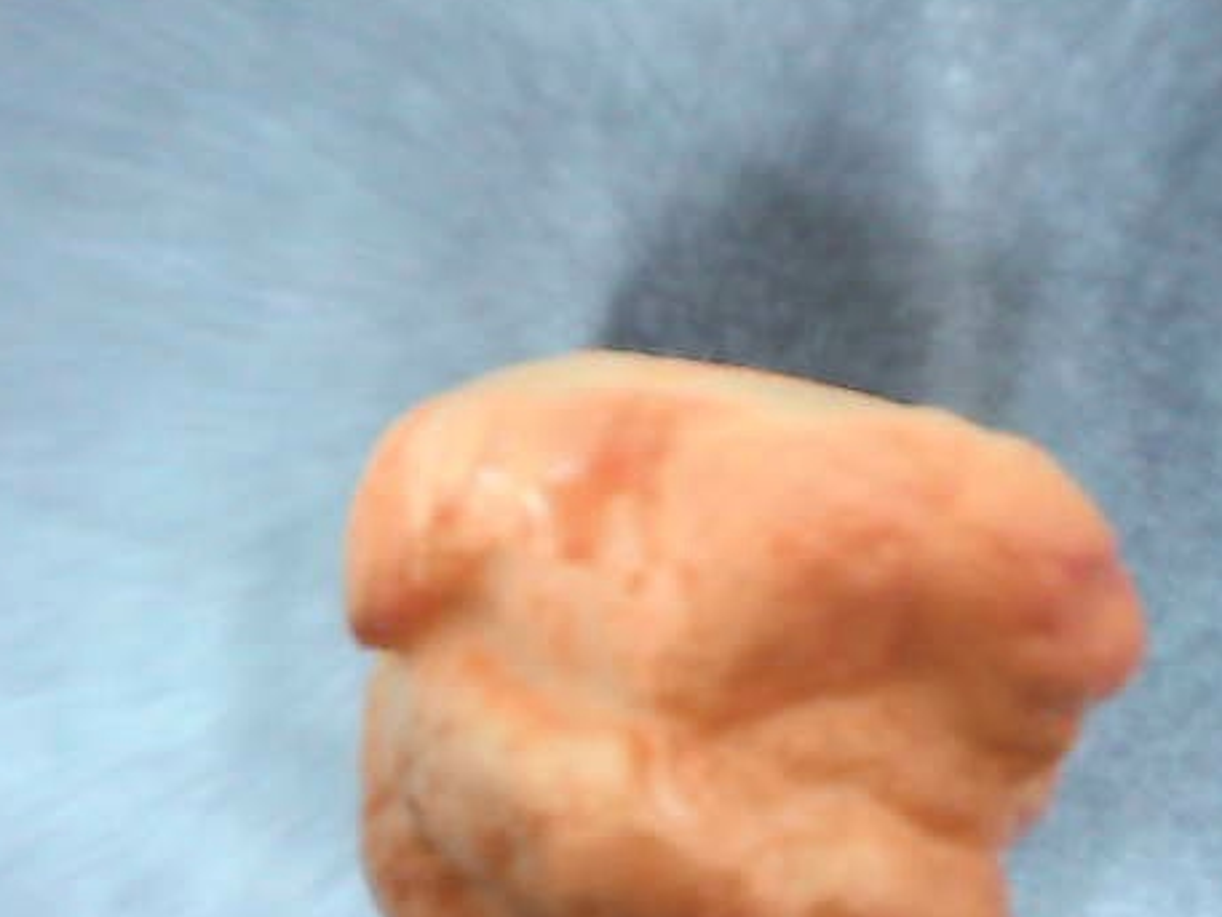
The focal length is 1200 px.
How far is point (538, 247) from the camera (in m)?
0.13
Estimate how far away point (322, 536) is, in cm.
14.5
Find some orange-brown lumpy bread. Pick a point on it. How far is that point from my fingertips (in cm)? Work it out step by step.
Where the fingertips would meet: at (686, 865), depth ≈ 12.3 cm
Orange-brown lumpy bread: at (752, 645), depth ≈ 7.0 cm
Ahead = object depth - fingertip depth = 7.0 - 12.3 = -5.3 cm
Right of the fingertips ≈ 0.3 cm
Down from the fingertips ≈ -2.6 cm
Total distance = sqrt(ahead^2 + right^2 + down^2) = sqrt((-5.3)^2 + 0.3^2 + (-2.6)^2) = 5.9 cm
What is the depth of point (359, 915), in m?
0.16
